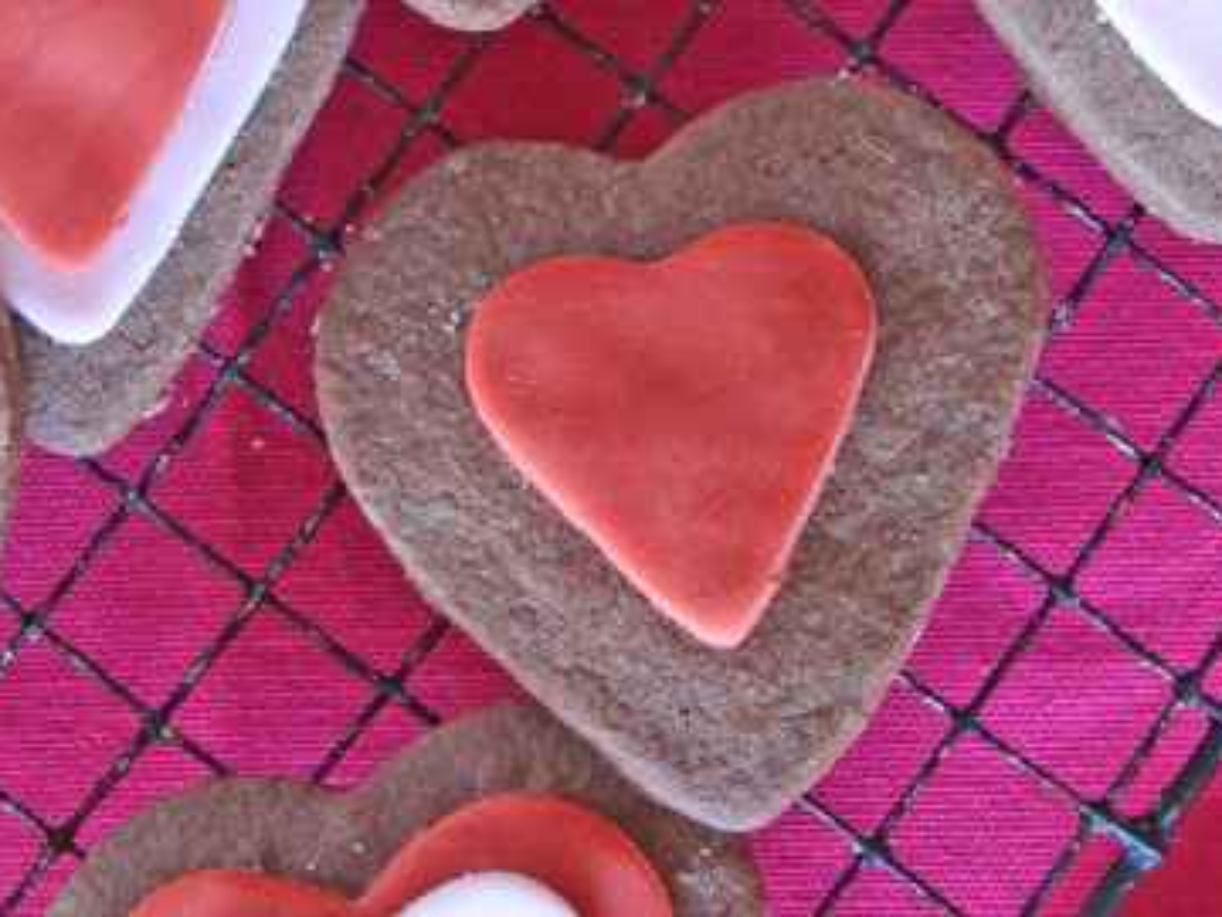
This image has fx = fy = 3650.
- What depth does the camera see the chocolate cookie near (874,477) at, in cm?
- The distance between the lens and the chocolate cookie near (874,477) is 33.4 cm.
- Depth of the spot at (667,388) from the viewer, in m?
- The estimated depth of the spot at (667,388) from the camera is 0.329 m.
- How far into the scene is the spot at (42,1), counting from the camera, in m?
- From where the picture was taken, the spot at (42,1) is about 0.330 m away.
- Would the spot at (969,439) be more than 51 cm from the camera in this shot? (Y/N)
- N.
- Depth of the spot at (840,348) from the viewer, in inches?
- The camera sees the spot at (840,348) at a depth of 13.0 in.
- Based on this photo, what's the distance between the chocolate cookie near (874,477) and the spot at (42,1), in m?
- Between the chocolate cookie near (874,477) and the spot at (42,1), the distance is 0.087 m.
